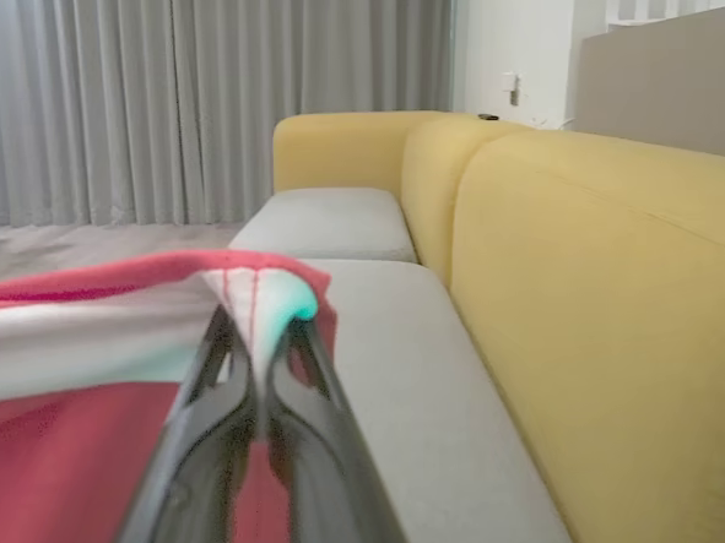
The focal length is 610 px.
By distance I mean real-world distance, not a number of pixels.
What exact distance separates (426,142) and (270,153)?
1.82 metres

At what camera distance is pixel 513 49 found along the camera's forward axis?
2.25 m

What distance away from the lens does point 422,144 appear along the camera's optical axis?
2.20 m

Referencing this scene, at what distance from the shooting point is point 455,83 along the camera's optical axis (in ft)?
11.23

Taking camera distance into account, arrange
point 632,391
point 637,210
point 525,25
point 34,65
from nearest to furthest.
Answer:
1. point 632,391
2. point 637,210
3. point 525,25
4. point 34,65

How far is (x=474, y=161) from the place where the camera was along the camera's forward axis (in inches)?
58.38

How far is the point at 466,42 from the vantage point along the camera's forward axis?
10.055ft

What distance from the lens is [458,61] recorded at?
3.34 meters

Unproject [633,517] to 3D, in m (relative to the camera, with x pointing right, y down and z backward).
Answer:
(0.244, 0.225, -0.600)

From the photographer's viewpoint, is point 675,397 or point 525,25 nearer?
point 675,397

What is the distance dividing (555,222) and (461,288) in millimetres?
587

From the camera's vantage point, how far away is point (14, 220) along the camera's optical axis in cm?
373.3

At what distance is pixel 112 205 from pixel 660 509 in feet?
12.29

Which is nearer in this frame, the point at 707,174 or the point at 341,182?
the point at 707,174

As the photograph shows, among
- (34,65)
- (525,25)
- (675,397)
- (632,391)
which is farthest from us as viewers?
(34,65)

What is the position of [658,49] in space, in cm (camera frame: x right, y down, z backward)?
(57.3, -43.7, -129.3)

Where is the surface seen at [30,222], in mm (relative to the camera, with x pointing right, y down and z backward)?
(-2206, -326, -3743)

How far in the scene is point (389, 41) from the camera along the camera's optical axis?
3565mm

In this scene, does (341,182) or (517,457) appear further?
(341,182)

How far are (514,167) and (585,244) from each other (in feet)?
1.39

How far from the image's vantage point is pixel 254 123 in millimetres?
3653

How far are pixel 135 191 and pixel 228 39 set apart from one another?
1.11m

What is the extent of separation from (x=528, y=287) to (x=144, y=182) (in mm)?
3267
